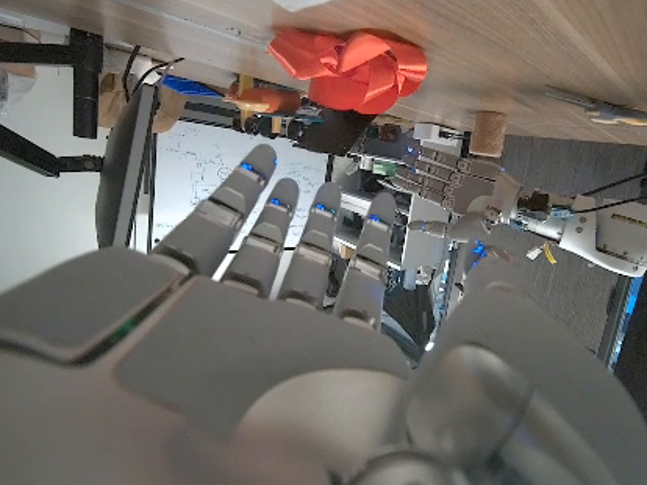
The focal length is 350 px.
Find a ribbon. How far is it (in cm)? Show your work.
Location: (380, 66)
Edge pixels: (286, 71), (425, 71)
Span in the image = 425 - 286 = 139 px
True span ~ 15.6 cm
Depth = focal length * true span / span in the image = 350 * 15.6 / 139 = 39.3 cm
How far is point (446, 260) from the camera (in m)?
2.562
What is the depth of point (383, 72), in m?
0.397
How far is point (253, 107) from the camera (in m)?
0.825
